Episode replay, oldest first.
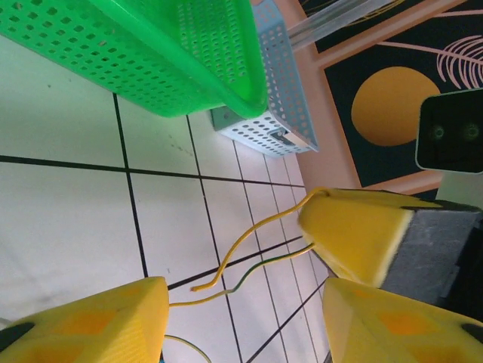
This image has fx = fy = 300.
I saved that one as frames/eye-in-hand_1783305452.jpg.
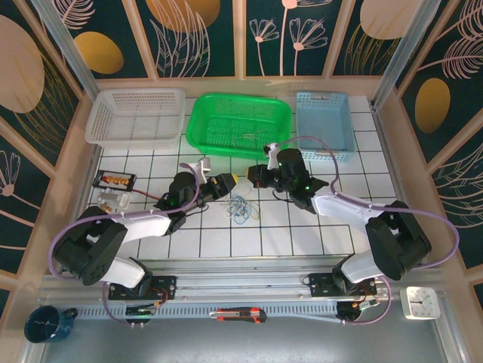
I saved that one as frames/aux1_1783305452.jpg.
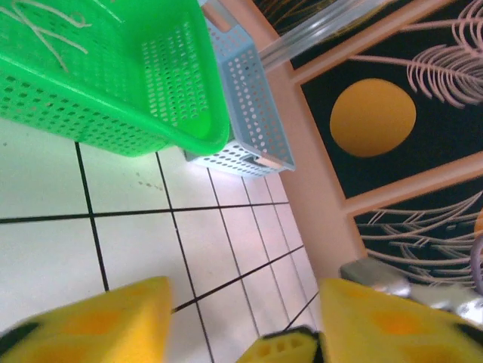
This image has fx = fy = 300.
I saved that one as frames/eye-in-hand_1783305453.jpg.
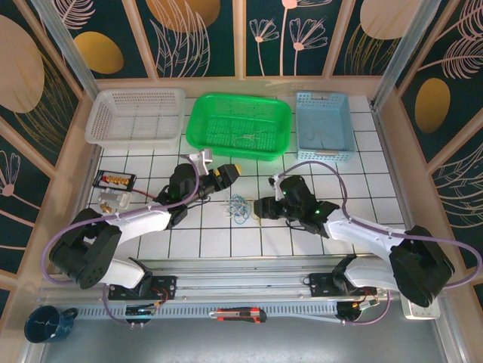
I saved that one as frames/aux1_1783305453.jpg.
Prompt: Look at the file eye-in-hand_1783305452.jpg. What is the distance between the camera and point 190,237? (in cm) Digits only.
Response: 28.6

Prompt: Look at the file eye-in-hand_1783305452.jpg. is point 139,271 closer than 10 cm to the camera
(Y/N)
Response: N

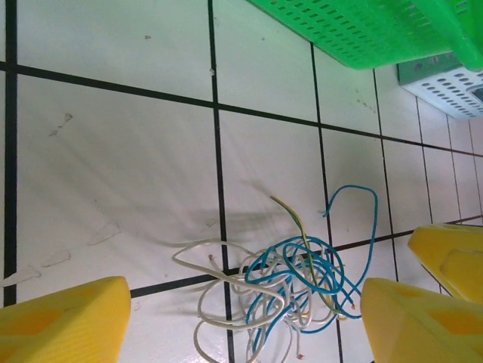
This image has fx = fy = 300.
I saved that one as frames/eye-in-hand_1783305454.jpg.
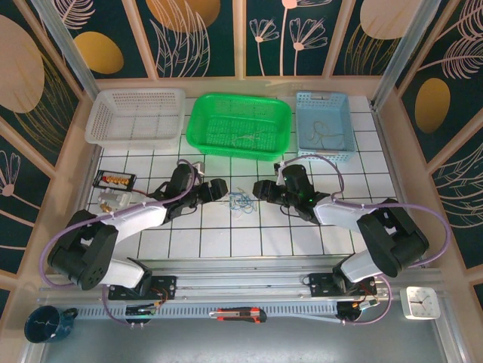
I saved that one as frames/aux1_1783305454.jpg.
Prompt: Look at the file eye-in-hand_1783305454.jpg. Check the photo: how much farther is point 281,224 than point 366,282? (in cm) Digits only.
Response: 11.5

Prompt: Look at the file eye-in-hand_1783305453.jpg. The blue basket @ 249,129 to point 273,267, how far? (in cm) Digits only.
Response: 26.0

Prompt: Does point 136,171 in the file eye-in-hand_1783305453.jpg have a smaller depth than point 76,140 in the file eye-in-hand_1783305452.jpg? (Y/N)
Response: N

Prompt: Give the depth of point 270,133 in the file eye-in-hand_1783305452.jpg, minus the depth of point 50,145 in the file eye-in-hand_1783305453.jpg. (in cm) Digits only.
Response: 17.2

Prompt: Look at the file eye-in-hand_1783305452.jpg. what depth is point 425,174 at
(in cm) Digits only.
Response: 62.4

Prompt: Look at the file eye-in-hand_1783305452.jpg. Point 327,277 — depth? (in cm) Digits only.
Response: 62.4

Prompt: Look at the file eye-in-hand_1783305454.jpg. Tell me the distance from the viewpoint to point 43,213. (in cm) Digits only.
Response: 12.3

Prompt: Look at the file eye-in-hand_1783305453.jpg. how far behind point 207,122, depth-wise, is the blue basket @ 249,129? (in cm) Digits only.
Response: 27.0

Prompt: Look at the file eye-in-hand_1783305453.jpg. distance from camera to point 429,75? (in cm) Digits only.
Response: 62.0

